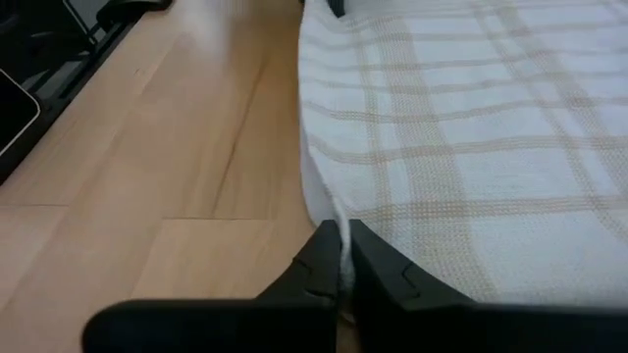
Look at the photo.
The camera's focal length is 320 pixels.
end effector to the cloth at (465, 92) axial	0.045 meters.
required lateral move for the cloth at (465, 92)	Right.
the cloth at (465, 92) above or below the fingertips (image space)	Above.
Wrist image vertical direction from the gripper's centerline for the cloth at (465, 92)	Up.
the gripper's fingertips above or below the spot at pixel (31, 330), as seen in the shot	Above.
